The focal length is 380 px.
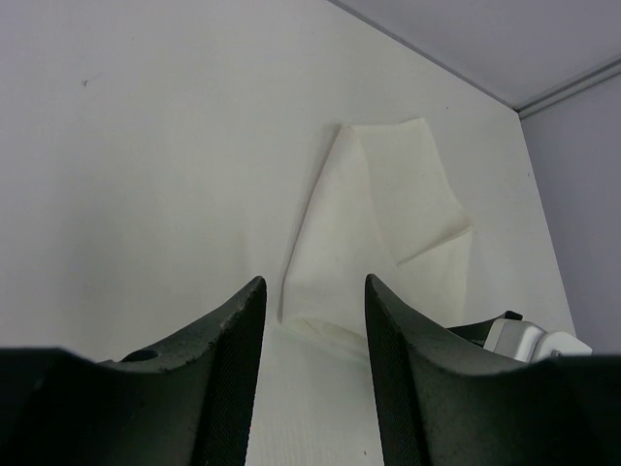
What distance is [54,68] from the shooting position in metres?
0.246

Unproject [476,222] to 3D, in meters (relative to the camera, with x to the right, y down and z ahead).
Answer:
(0.234, -0.017, 0.552)

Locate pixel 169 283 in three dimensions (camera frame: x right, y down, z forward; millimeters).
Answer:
(-99, 33, 257)

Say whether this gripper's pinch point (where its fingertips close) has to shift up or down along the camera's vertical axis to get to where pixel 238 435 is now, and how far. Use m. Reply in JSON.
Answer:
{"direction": "down", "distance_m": 0.033}

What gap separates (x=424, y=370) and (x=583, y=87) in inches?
35.41

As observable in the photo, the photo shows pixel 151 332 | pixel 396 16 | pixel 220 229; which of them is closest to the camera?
pixel 151 332

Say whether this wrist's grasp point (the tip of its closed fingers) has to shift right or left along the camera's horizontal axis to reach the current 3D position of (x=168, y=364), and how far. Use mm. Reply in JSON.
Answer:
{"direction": "left", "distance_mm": 25}

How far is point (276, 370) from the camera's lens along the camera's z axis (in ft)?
0.954

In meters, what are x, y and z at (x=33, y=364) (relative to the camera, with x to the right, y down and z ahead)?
(-0.026, 0.012, 0.035)

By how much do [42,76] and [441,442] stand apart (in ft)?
0.974

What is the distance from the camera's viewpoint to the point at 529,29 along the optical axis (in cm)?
58.4

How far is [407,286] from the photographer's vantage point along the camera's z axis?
41.3cm

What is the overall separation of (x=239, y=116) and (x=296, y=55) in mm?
118

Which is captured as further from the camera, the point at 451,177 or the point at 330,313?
the point at 451,177

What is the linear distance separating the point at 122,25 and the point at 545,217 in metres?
0.756

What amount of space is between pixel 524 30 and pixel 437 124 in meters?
0.219

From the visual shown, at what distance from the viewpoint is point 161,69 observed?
0.295m

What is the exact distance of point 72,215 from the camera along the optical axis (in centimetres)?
23.1

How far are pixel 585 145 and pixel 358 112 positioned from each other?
571 mm

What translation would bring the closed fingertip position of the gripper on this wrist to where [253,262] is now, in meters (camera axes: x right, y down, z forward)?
(-0.048, 0.004, 0.154)

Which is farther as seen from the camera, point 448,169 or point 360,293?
point 448,169

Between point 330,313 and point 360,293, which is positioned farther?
point 360,293

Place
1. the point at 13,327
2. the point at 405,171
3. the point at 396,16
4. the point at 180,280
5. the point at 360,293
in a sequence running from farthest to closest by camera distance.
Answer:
1. the point at 396,16
2. the point at 405,171
3. the point at 360,293
4. the point at 180,280
5. the point at 13,327

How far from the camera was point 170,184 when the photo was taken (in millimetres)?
276

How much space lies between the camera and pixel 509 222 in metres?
0.625

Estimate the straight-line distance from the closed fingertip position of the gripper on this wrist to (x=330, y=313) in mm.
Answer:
196

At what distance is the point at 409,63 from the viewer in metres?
0.548
